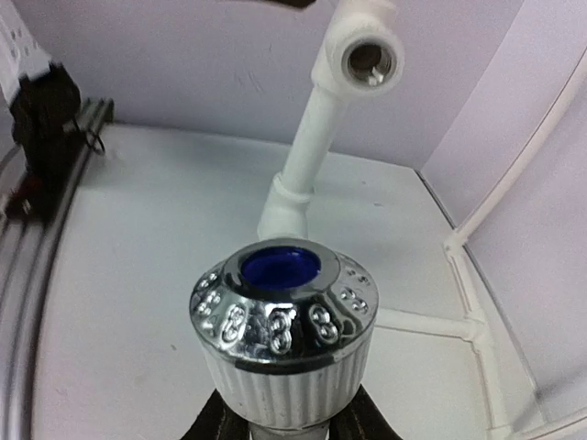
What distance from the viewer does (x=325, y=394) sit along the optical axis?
5.8 centimetres

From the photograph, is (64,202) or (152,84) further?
(152,84)

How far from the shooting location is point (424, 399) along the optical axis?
13.15 inches

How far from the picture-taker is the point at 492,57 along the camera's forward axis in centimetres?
55.3

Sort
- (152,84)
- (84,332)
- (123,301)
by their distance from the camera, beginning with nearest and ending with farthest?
1. (84,332)
2. (123,301)
3. (152,84)

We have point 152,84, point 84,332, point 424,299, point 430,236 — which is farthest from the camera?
point 430,236

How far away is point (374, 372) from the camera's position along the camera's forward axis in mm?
345

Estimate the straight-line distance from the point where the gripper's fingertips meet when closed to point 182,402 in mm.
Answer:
232

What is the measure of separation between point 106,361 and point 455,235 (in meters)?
0.577

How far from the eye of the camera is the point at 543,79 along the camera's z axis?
17.34 inches

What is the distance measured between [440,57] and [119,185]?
64.8 cm

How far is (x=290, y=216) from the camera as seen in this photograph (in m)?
0.242

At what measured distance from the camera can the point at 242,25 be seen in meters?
0.454

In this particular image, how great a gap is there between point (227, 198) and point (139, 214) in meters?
0.135

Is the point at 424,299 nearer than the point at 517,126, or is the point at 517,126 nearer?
the point at 424,299

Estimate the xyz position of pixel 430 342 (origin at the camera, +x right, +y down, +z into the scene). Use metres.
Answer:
(0.206, 0.175, 0.399)

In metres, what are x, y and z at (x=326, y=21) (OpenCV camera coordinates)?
(0.068, -0.344, 0.471)

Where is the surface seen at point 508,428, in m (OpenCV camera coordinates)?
(0.301, 0.283, 0.291)

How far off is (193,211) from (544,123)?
549mm

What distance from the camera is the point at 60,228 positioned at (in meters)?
0.335

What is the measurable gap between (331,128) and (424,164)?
673 mm

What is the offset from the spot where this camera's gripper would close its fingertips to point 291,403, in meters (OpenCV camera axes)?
(-0.001, -0.014, -0.037)

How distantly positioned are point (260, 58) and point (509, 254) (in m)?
0.612

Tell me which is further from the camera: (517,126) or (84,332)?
(517,126)

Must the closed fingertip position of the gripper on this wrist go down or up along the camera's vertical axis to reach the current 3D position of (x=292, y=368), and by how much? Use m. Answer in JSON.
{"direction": "up", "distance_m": 0.025}

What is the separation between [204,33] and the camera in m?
0.451

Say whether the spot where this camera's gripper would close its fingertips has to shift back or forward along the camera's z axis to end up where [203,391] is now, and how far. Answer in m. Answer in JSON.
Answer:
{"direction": "forward", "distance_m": 0.180}
